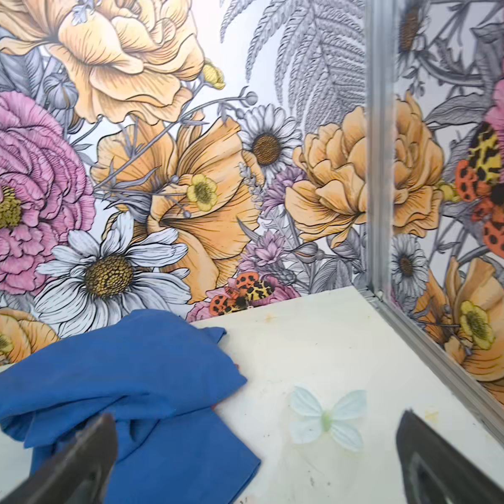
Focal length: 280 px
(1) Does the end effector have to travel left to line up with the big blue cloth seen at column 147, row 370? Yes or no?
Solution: Yes
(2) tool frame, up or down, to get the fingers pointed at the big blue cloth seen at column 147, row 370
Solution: Down
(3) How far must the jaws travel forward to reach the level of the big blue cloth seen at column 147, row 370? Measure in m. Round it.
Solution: 0.20 meters
